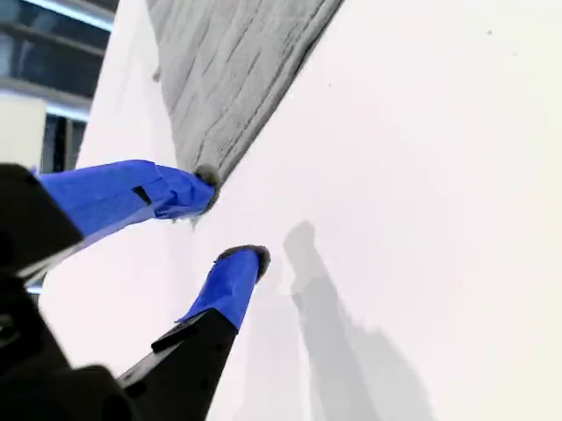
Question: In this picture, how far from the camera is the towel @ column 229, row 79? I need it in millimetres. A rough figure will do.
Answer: ~193 mm

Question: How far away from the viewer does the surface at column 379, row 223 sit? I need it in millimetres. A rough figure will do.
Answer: ~111 mm

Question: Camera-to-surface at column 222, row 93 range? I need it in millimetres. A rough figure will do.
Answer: ~198 mm

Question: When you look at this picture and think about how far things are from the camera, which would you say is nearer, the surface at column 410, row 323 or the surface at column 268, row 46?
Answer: the surface at column 410, row 323

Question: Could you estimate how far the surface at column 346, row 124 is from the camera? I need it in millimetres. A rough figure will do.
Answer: ~127 mm

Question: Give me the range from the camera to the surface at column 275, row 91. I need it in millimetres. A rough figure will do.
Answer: ~160 mm

